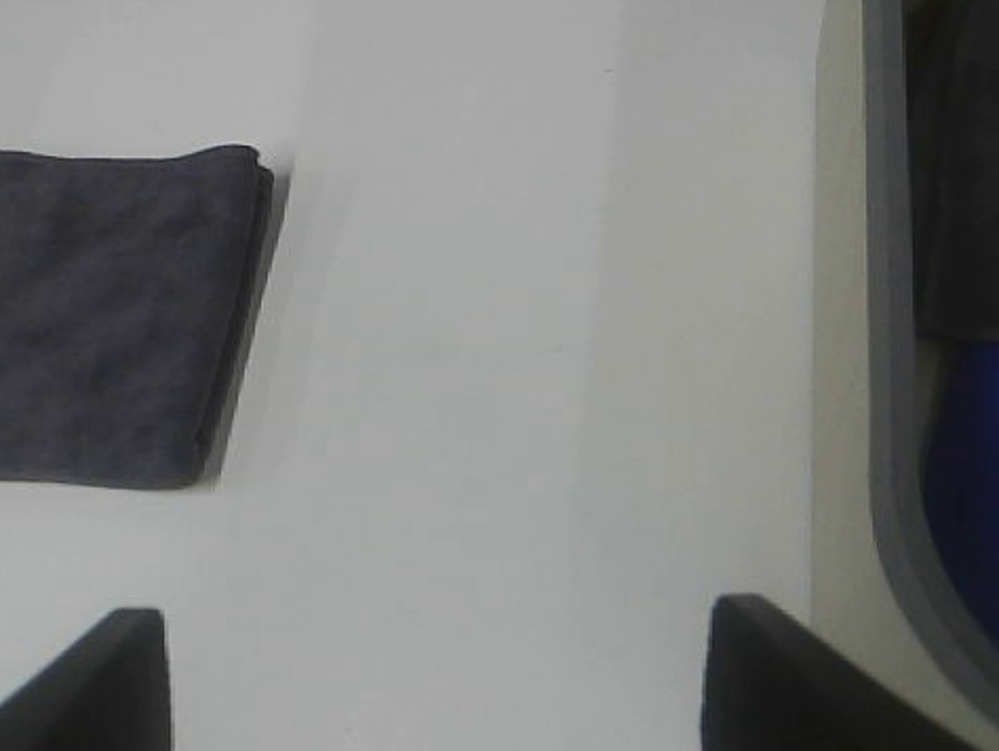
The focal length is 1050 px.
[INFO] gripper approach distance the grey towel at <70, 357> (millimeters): 334
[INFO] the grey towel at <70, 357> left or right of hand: left
